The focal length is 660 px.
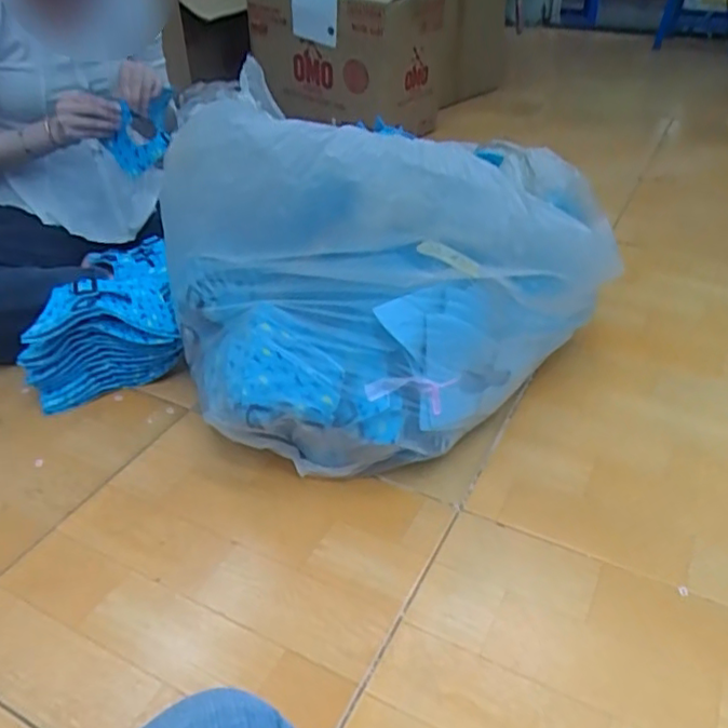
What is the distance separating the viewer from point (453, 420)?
0.77 m

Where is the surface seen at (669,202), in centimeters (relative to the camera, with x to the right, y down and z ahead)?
(68.4, -36.2, 148.1)

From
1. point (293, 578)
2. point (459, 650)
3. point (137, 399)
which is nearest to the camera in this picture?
point (459, 650)

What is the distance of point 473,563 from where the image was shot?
69.8 cm

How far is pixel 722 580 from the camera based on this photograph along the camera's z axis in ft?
2.20

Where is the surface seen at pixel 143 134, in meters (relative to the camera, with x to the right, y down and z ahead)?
(-0.374, -0.388, 1.118)

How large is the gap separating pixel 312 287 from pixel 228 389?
149mm

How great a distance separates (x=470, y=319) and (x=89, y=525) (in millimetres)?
490

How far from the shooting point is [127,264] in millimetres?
1061

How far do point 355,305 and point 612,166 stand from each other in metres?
1.22

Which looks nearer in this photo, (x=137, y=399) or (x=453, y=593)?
(x=453, y=593)

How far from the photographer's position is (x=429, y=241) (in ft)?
2.29

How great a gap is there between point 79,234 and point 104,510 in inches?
25.45

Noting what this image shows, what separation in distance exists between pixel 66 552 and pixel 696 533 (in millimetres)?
685

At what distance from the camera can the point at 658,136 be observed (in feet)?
6.04

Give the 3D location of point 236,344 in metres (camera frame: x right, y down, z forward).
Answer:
(-0.144, -0.023, 0.744)

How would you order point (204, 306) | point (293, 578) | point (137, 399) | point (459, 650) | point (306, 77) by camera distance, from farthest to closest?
point (306, 77), point (137, 399), point (204, 306), point (293, 578), point (459, 650)

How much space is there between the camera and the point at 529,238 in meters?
0.69

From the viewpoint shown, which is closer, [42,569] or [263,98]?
[42,569]

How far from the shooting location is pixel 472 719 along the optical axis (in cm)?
56.7

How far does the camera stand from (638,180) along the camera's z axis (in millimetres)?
1563

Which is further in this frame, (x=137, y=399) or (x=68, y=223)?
(x=68, y=223)

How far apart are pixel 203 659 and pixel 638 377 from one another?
68.4 cm
